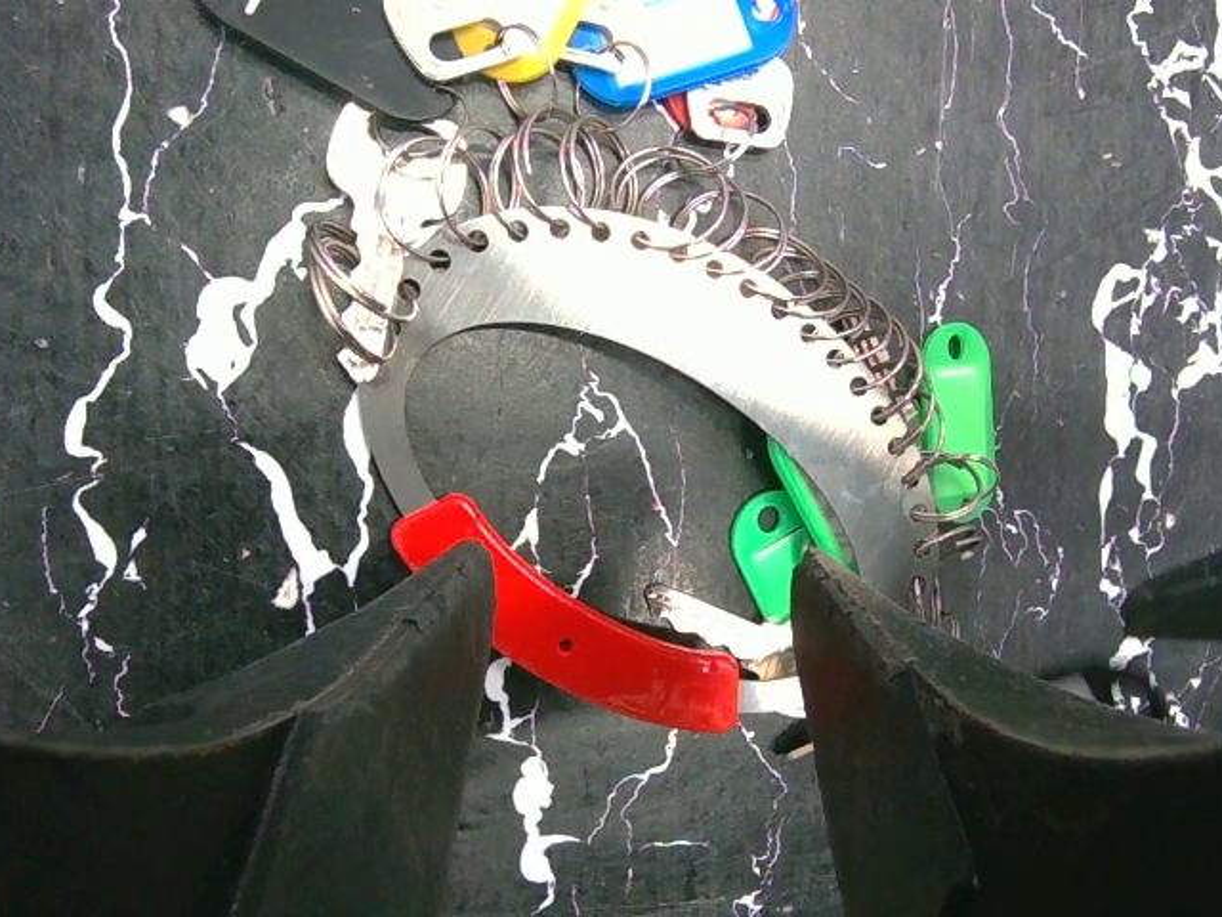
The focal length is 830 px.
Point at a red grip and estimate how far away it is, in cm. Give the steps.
Pixel: (669, 686)
Endpoints: (398, 522), (732, 727)
Apparent size = √((732 − 398)² + (727 − 522)²) = 392 px
Real size ≈ 8.1 cm
Distance from the camera = focal length × real size ÷ apparent size = 830 × 8.1 ÷ 392 = 17.2 cm
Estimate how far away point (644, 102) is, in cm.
16.9
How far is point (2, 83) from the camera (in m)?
0.135
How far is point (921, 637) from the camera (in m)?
0.100
